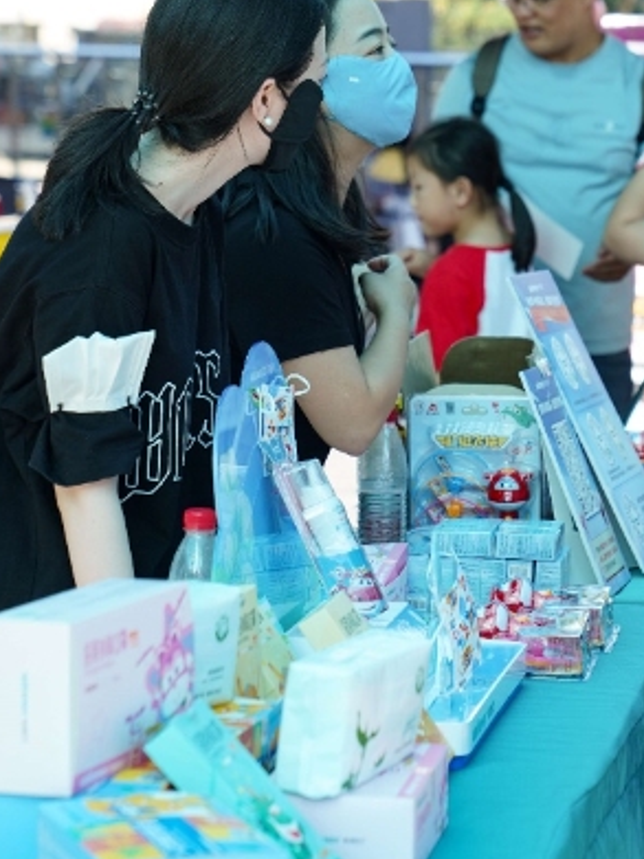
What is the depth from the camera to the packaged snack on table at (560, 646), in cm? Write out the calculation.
Edges: (516, 638), (589, 638)
Physical size across the line of sight ~ 8.5 cm
Size in pixels = 589 - 516 = 73 px
Focal length ~ 1990 px
Depth = focal length * physical size / size in pixels = 1990 * 8.5 / 73 = 231.7 cm
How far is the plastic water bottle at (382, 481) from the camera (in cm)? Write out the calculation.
Edges: (388, 420), (387, 542)
Physical size across the line of sight ~ 17.0 cm
Size in pixels = sqrt((388 - 387)**2 + (542 - 420)**2) = 122 px
Depth = focal length * physical size / size in pixels = 1990 * 17.0 / 122 = 277.3 cm
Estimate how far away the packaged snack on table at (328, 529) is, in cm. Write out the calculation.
Edges: (295, 462), (368, 617)
Physical size across the line of sight ~ 18.9 cm
Size in pixels = sqrt((368 - 295)**2 + (617 - 462)**2) = 171 px
Depth = focal length * physical size / size in pixels = 1990 * 18.9 / 171 = 219.9 cm
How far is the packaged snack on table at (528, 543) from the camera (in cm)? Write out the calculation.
Edges: (494, 538), (562, 541)
Physical size across the line of sight ~ 8.8 cm
Size in pixels = sqrt((562 - 494)**2 + (541 - 538)**2) = 68 px
Depth = focal length * physical size / size in pixels = 1990 * 8.8 / 68 = 257.5 cm
